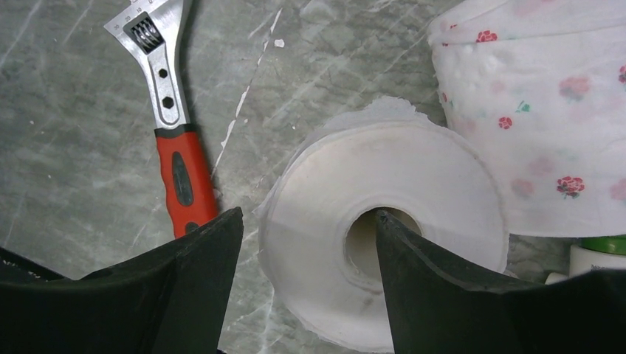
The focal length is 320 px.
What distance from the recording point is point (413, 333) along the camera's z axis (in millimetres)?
87

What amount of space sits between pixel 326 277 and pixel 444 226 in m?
0.059

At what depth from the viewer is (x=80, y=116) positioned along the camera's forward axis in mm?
250

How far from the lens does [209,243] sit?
4.21 inches

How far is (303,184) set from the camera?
143 mm

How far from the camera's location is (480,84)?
150mm

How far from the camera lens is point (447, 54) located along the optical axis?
16.3 cm

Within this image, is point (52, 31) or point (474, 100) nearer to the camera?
point (474, 100)

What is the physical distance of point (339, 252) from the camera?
147 millimetres

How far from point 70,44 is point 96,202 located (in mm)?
124

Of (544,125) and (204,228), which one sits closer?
(204,228)

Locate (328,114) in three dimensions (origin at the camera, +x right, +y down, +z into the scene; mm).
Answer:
(7, -45, 236)

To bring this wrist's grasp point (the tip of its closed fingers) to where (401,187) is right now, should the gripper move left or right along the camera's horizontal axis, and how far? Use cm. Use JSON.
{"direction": "right", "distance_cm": 4.2}

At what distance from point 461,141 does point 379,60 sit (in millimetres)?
114

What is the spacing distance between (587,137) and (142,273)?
16.7cm

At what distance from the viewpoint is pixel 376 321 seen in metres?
0.153

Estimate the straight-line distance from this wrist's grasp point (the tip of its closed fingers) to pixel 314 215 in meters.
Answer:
0.006

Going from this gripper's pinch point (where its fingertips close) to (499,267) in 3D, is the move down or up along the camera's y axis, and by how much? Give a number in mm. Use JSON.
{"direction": "down", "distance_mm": 23}

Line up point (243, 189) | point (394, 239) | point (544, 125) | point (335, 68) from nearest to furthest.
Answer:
point (394, 239), point (544, 125), point (335, 68), point (243, 189)

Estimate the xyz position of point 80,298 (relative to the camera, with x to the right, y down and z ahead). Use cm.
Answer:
(-3.8, 2.0, 5.1)

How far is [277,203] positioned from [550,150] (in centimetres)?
12.2

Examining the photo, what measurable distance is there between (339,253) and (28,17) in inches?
11.38

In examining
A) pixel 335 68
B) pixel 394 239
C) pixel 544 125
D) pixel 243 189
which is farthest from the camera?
pixel 243 189

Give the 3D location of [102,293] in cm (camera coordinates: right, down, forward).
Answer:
(-3.8, 2.1, 5.6)

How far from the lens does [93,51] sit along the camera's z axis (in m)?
0.239

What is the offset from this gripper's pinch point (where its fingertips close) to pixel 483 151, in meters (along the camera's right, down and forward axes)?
(0.086, -0.030, 0.007)
